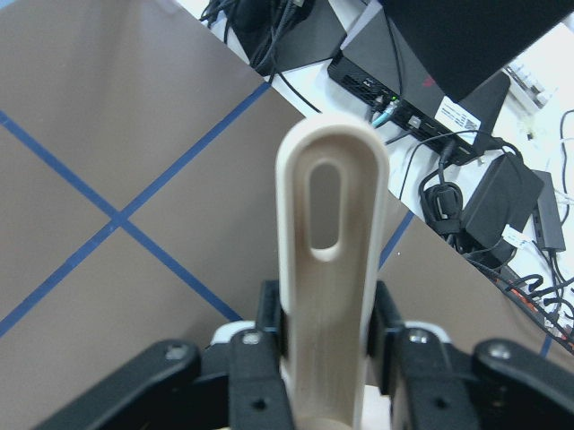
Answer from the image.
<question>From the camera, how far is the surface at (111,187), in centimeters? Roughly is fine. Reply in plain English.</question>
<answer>The distance from the camera to the surface at (111,187) is 41 centimeters.</answer>
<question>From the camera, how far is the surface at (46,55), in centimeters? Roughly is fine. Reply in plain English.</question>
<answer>The distance from the camera to the surface at (46,55) is 43 centimeters.</answer>
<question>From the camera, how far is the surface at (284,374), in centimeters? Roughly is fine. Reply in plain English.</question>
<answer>The distance from the camera to the surface at (284,374) is 15 centimeters.</answer>
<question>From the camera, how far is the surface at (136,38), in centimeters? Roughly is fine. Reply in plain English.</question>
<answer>The distance from the camera to the surface at (136,38) is 47 centimeters.</answer>
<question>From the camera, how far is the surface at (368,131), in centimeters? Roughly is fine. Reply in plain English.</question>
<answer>The distance from the camera to the surface at (368,131) is 12 centimeters.</answer>
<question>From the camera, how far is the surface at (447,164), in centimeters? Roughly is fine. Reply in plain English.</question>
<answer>The distance from the camera to the surface at (447,164) is 63 centimeters.</answer>
